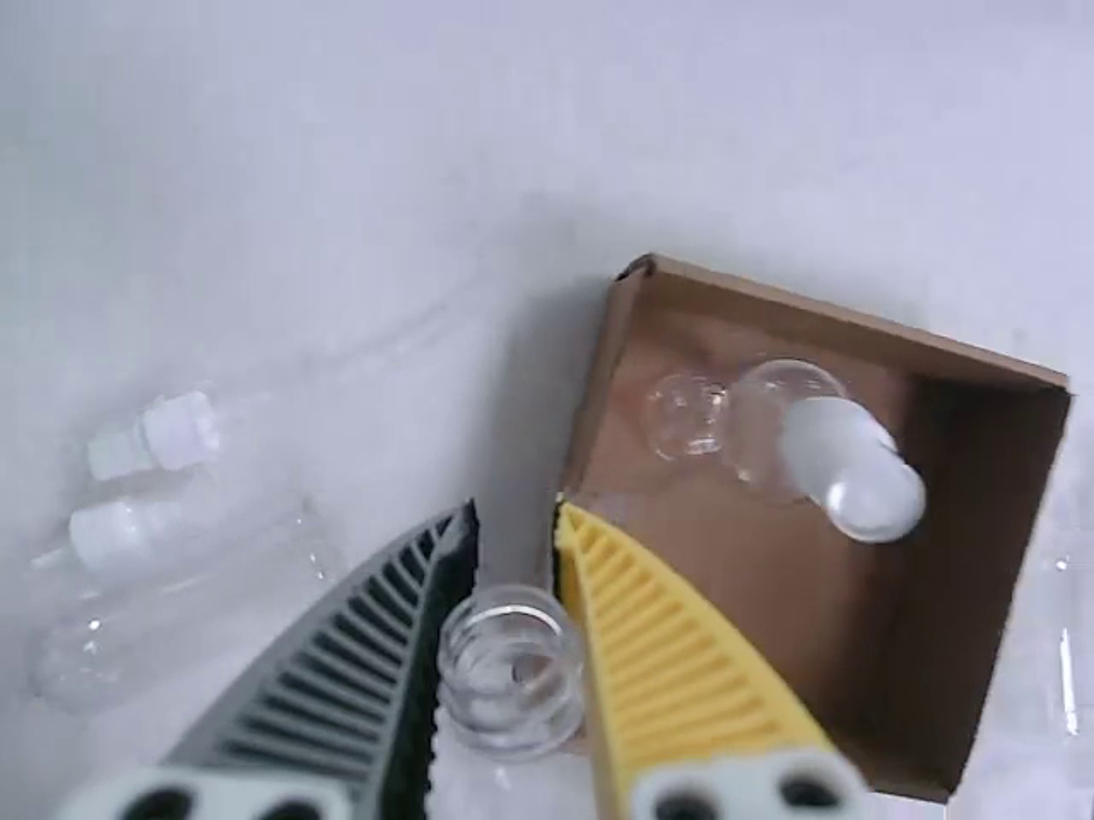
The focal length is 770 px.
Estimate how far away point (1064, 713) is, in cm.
32.4
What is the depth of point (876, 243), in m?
0.304
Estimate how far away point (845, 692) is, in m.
0.311
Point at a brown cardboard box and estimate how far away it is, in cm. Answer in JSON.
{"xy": [882, 632], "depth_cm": 31.2}
